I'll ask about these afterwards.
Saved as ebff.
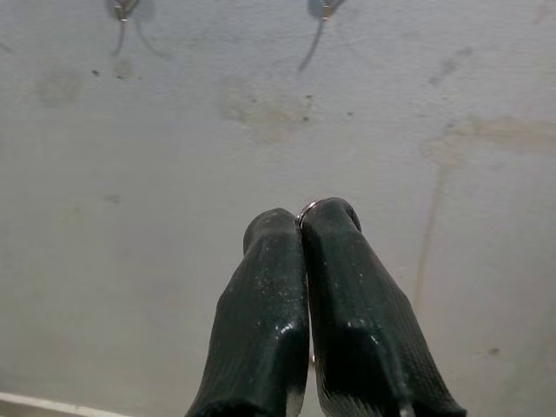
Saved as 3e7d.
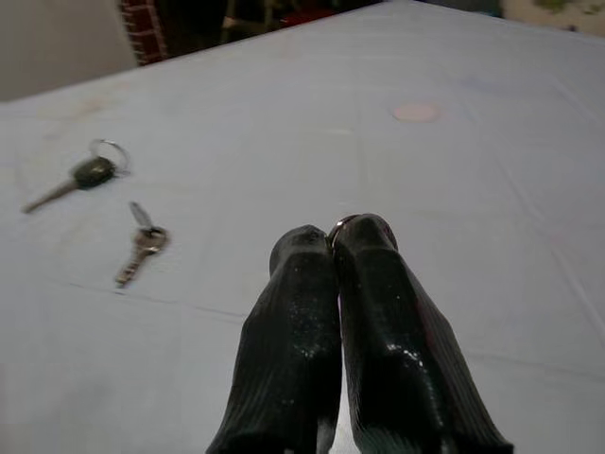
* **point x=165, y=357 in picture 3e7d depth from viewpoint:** 20 cm
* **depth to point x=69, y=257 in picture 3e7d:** 26 cm
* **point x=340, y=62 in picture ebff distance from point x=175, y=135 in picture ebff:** 24 cm
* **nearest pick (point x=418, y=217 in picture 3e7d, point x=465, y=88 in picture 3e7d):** point x=418, y=217 in picture 3e7d
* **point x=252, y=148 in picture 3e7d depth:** 36 cm
